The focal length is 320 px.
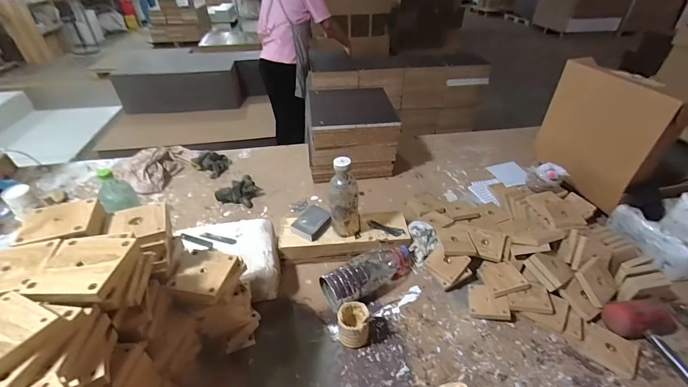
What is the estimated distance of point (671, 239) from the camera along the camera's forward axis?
0.827 m

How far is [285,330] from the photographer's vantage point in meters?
0.711

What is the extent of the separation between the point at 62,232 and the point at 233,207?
600mm

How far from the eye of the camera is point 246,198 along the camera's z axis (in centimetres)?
103.6

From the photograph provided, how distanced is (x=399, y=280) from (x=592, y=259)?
0.447 meters

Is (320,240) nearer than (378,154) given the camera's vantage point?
Yes

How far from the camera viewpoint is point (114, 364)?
36.0 cm

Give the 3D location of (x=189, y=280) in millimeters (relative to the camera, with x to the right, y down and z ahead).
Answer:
(-238, 134, 498)

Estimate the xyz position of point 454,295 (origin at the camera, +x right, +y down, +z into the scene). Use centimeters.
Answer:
(26.9, 25.0, 79.1)

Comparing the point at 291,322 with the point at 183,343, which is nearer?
the point at 183,343

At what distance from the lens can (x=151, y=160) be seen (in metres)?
1.114

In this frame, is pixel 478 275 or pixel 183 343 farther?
pixel 478 275

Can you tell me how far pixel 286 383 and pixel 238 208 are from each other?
56.2 centimetres

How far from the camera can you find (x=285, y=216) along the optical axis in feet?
3.290

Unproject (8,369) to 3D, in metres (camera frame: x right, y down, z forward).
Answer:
(-0.286, 0.150, 0.276)

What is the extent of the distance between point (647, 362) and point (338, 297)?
0.635 m

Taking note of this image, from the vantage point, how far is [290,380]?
2.055 ft

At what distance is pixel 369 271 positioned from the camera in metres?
0.746

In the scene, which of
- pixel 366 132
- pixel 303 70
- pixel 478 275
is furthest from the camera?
pixel 303 70

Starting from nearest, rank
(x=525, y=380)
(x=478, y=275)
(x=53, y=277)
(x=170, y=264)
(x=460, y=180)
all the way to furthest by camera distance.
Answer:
(x=53, y=277) → (x=170, y=264) → (x=525, y=380) → (x=478, y=275) → (x=460, y=180)

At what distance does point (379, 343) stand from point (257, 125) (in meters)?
2.136

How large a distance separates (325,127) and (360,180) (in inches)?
9.24

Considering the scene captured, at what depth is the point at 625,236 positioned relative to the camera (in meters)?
0.897
